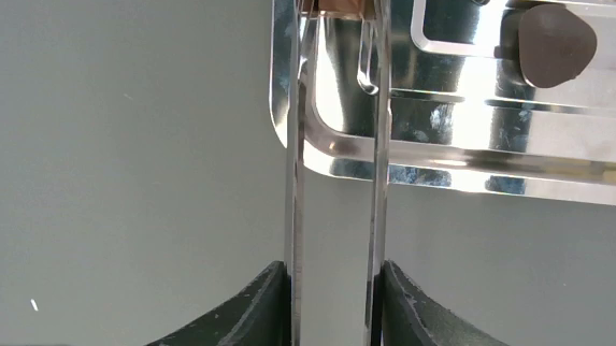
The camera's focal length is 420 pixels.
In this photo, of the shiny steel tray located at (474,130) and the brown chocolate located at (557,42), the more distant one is the shiny steel tray.
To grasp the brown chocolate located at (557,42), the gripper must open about 31 mm.
